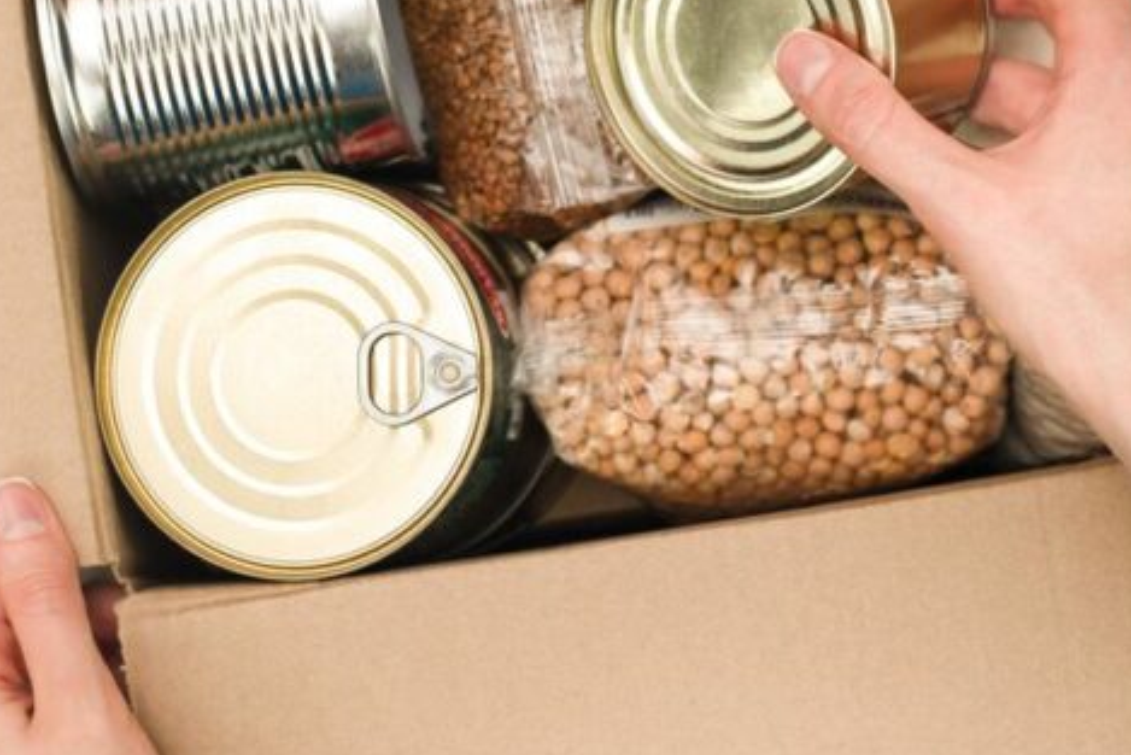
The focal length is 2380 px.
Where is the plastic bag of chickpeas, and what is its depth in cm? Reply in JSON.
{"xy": [760, 355], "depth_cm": 59.6}
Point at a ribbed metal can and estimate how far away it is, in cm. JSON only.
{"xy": [319, 379], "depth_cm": 60.8}
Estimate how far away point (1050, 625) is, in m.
0.552
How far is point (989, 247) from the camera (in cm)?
54.2
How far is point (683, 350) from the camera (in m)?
0.599
